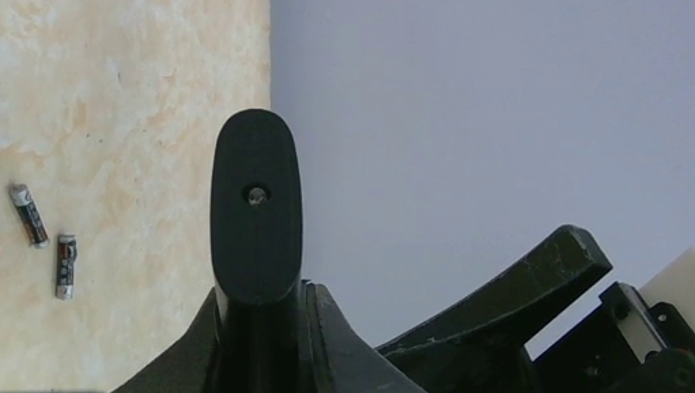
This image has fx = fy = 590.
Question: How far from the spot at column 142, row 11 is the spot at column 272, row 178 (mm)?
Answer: 416

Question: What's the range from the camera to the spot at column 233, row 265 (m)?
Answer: 0.090

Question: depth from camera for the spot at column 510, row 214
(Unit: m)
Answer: 0.825

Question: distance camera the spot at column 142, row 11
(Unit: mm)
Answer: 456

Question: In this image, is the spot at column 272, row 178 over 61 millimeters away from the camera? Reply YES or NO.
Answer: YES

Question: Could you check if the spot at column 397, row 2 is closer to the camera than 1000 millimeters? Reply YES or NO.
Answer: YES

